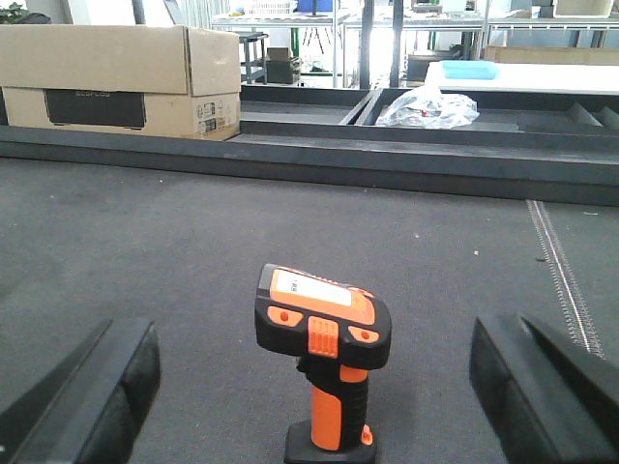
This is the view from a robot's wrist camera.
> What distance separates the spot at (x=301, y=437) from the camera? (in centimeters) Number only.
41.6
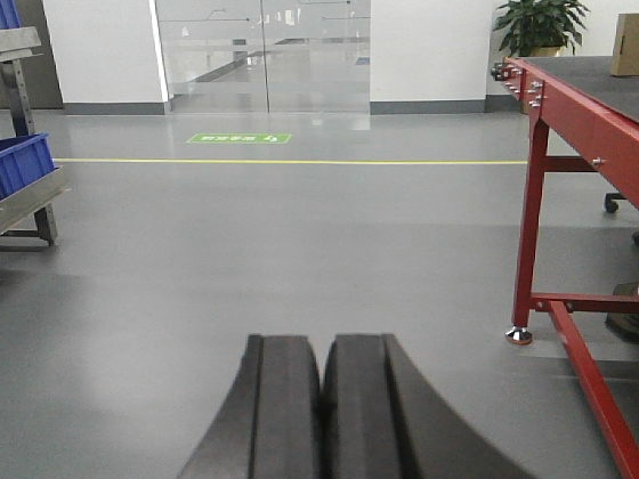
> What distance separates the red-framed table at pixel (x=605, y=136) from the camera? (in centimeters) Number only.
99.6
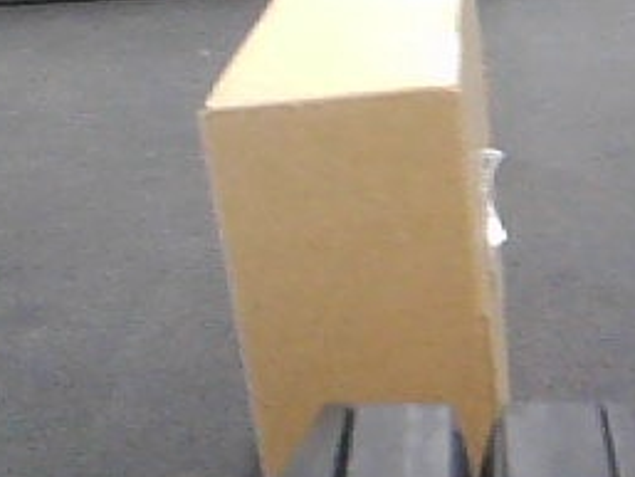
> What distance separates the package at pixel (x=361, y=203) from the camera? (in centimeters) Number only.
25.6
